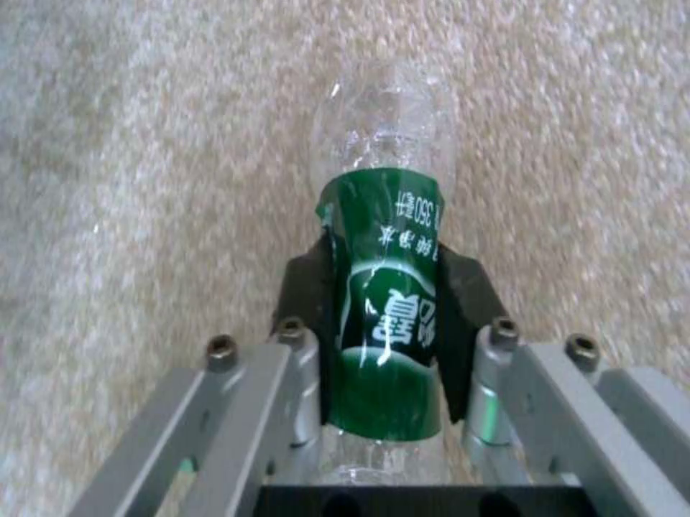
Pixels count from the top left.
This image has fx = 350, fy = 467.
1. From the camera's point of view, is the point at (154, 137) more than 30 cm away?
Nope
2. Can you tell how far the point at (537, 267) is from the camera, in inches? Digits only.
5
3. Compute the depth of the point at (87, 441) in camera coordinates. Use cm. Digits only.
15
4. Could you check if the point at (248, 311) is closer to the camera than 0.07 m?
Nope
